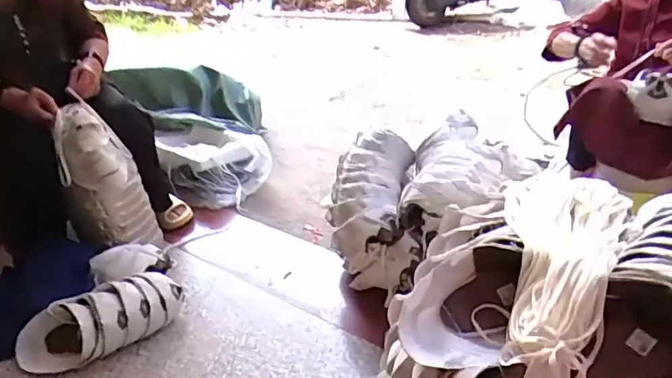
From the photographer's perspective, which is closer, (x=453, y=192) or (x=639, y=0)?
(x=453, y=192)

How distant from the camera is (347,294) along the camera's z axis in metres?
1.270

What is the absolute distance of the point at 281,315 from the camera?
3.993 ft

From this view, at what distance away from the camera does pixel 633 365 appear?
24.86 inches

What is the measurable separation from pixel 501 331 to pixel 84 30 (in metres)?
1.381

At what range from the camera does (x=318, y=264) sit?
148.8 centimetres

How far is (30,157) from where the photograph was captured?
1.400 meters

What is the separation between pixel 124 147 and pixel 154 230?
10.63 inches

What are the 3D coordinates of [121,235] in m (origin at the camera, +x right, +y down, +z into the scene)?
(-0.591, 0.129, 1.389)

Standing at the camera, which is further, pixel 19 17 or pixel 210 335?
pixel 19 17

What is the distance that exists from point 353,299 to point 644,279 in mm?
705

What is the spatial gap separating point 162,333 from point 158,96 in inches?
47.17

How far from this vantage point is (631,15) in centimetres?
161.2

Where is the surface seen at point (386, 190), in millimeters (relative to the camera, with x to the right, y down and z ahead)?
(118, 4, 1181)

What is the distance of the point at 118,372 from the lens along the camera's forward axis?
1.121m

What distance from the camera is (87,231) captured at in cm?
136.1

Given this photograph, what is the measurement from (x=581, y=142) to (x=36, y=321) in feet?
4.792

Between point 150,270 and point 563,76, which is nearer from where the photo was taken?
point 150,270

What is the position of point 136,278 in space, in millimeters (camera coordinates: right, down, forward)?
(-475, 213, 1202)

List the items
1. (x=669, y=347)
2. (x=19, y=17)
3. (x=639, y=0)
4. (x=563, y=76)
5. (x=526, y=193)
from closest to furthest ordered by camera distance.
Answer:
(x=669, y=347) → (x=526, y=193) → (x=19, y=17) → (x=639, y=0) → (x=563, y=76)

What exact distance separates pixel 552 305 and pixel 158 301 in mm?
892

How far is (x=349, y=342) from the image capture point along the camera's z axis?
1.132 meters

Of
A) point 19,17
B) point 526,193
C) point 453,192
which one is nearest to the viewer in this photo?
point 526,193
